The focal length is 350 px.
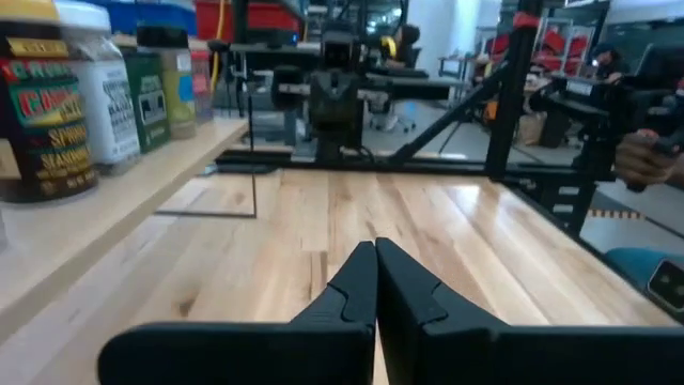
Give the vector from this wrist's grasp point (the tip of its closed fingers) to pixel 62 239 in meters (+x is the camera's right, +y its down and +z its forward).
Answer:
(-0.151, 0.002, 0.061)

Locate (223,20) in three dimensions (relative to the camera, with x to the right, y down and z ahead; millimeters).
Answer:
(-399, -578, 1134)

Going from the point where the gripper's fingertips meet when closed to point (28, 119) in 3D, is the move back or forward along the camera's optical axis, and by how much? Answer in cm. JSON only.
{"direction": "forward", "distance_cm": 7.0}

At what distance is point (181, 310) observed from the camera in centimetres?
33.9

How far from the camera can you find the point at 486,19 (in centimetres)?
451.0

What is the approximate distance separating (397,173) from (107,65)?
1.982ft

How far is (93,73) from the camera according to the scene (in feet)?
0.722

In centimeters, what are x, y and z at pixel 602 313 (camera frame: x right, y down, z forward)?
(27.7, 12.7, 36.9)

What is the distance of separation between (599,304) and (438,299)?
0.427 m

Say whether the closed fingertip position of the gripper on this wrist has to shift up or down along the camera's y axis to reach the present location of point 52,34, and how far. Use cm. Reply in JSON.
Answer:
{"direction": "up", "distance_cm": 10.5}

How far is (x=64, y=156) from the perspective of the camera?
7.69 inches

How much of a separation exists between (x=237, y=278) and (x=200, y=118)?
19.5cm

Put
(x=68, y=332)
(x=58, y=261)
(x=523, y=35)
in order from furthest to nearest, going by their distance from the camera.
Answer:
(x=523, y=35) > (x=68, y=332) > (x=58, y=261)

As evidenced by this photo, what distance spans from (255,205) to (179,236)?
4.63 inches

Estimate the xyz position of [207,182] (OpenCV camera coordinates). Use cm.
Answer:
(-26.0, -2.6, 65.5)

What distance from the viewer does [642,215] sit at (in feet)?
9.506

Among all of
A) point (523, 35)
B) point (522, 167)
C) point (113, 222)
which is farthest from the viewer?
point (522, 167)

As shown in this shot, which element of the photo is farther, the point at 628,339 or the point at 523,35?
the point at 523,35

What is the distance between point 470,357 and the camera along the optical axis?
0.040m

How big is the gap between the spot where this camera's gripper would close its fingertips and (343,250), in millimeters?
352

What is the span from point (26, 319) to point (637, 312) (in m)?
0.510

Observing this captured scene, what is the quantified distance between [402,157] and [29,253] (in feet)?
2.236

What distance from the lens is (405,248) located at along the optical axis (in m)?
0.469

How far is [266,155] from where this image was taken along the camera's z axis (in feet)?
2.571

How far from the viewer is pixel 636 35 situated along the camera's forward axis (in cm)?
410.6

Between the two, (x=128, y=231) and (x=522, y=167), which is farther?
(x=522, y=167)

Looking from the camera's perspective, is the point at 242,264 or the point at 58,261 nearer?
the point at 58,261
